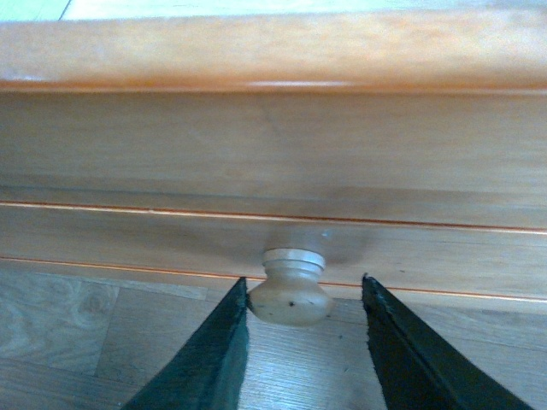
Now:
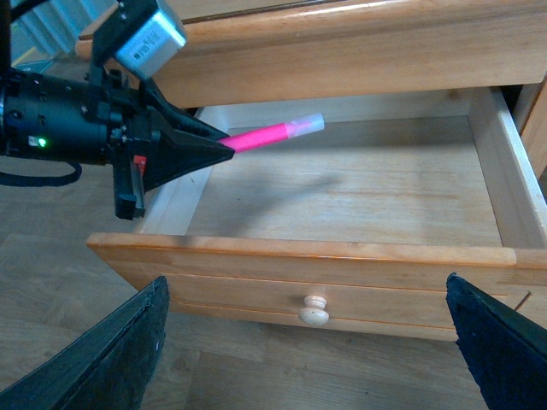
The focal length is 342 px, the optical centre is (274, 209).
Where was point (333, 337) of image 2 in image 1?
hidden
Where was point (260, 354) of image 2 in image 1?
[200, 289]
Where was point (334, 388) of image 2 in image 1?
[298, 331]
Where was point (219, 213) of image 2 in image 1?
hidden
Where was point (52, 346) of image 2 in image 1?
out of view
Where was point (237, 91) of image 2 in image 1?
out of view
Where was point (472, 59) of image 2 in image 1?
out of view
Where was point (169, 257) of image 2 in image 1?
out of view
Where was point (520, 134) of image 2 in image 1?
out of view
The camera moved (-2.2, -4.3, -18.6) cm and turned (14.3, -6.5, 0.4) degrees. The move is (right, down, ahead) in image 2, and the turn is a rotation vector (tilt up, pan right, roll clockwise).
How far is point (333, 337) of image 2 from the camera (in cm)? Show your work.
Same point in image 1: hidden, so can't triangulate
Depth ~ 59.6 cm
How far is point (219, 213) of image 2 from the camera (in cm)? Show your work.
Same point in image 1: hidden, so can't triangulate
Depth ~ 41.4 cm
